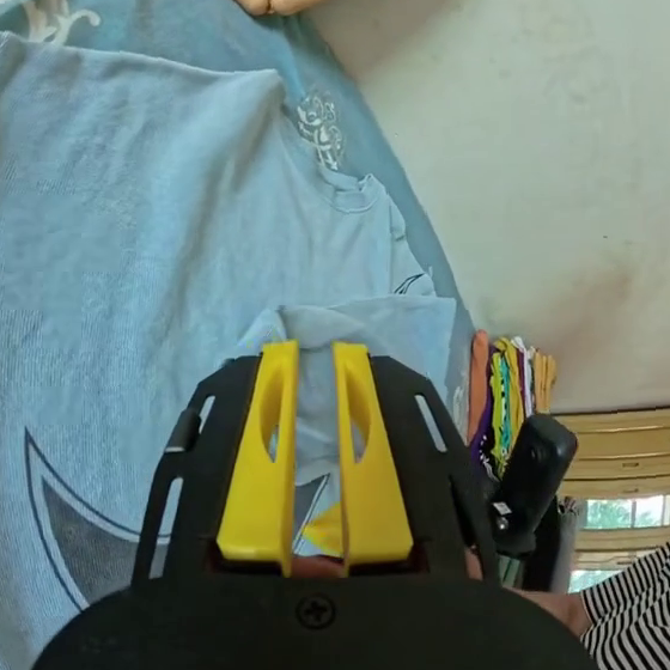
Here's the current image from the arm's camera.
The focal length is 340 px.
Which is nearer in depth, point <122, 571> or point <586, 260>?
Options: point <122, 571> | point <586, 260>
point <122, 571>
Which is nearer in depth, point <389, 547> or point <176, 631>?
Options: point <176, 631> | point <389, 547>
point <176, 631>
Which is nearer in depth, point <426, 638> or point <48, 174>?
Options: point <48, 174> | point <426, 638>
point <426, 638>
need distance point <426, 638> to point <44, 256>
Options: 9 cm | 26 cm | 15 cm | 45 cm
26 cm
What is the depth value of point <44, 256>?
Options: 32 cm | 17 cm | 63 cm
17 cm
